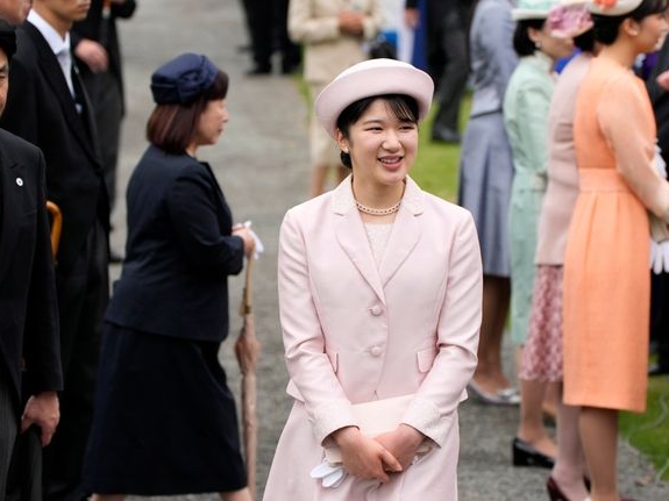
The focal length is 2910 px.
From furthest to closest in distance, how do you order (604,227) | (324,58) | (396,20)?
(396,20), (324,58), (604,227)

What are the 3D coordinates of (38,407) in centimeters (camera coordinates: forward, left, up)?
(889, 90, -48)

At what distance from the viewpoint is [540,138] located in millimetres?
13848

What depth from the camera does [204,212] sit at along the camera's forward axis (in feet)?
35.2

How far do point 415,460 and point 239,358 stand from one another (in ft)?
12.1

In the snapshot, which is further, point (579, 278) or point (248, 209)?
point (248, 209)

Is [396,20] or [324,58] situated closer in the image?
[324,58]

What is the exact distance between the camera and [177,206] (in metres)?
10.7

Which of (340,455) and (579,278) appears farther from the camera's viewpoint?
(579,278)

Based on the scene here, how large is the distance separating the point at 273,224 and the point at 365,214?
14355 millimetres

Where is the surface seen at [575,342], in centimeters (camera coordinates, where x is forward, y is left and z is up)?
(1127, -93, -36)

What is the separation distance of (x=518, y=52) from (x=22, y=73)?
13.6 ft

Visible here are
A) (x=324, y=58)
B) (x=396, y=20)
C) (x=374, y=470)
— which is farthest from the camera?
(x=396, y=20)

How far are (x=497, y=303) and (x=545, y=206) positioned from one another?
309 cm

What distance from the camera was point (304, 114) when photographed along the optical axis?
3020cm

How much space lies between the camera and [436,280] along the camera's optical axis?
7919mm

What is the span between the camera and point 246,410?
1142 cm

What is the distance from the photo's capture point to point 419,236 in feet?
26.1

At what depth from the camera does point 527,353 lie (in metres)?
12.6

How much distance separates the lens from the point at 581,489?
38.7 feet

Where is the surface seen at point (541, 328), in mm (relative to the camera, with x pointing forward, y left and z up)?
(12471, -888, -334)

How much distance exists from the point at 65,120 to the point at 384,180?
3.17 m

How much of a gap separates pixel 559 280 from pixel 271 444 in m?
1.96
